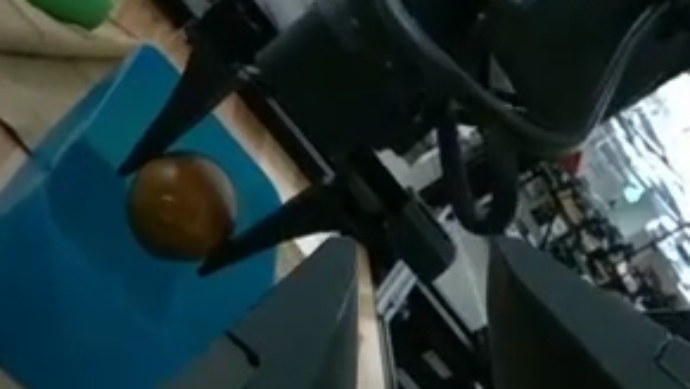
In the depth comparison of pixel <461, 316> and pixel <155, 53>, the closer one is pixel <155, 53>.
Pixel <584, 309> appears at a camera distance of eighty-two millimetres.
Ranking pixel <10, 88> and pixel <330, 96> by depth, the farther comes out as pixel <10, 88>.
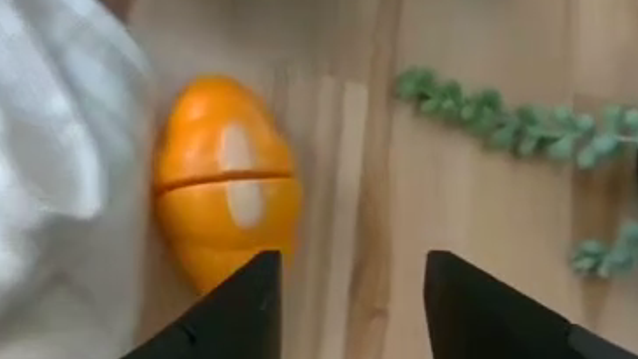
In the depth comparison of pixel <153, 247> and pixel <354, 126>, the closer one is pixel <153, 247>.
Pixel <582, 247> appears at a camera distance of two hundred twenty-five millimetres.
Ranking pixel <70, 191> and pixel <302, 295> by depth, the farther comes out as pixel <302, 295>.
